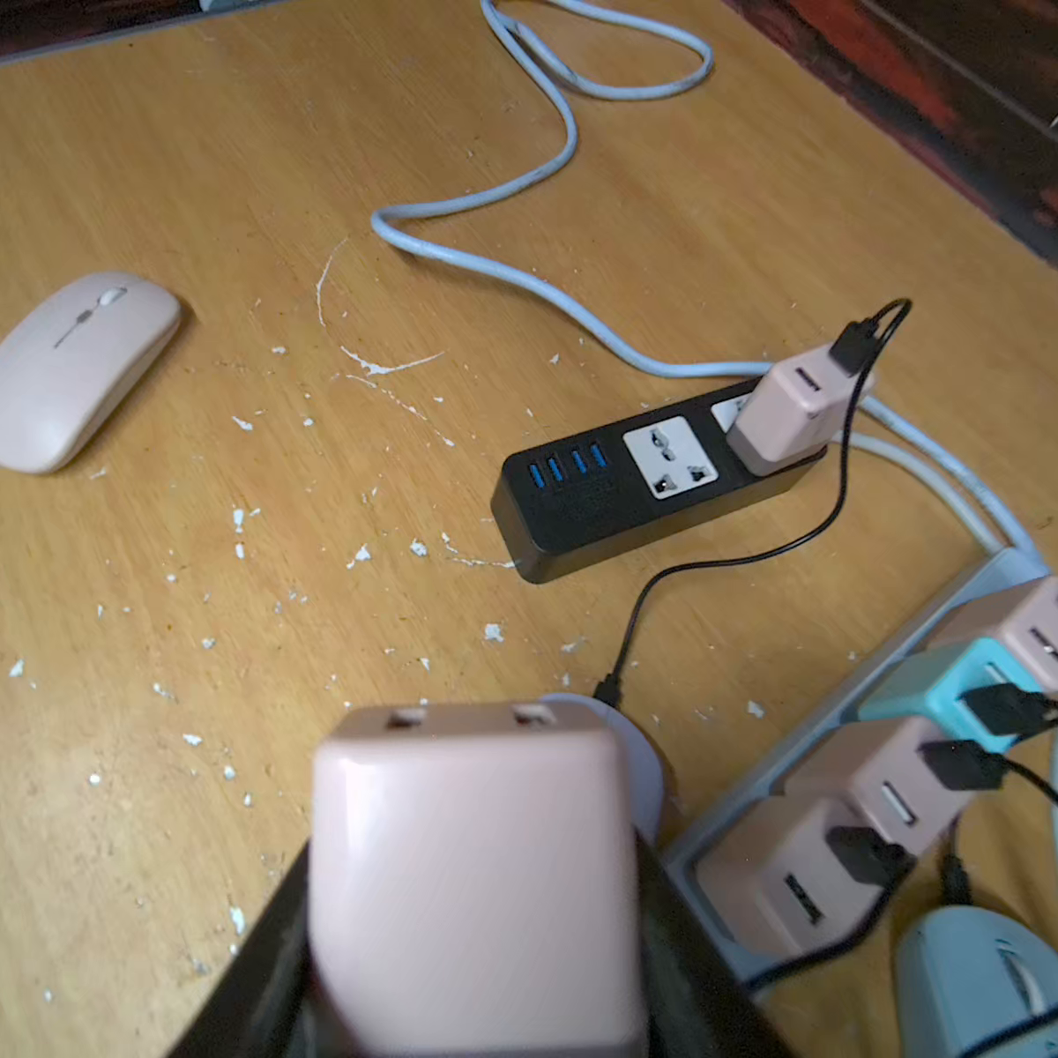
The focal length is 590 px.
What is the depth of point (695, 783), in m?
0.242
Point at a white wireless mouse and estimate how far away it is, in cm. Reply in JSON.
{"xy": [83, 346], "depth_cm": 27.1}
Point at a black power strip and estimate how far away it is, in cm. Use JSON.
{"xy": [606, 490], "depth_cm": 26.0}
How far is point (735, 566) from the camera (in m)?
0.285
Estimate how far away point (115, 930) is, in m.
0.204
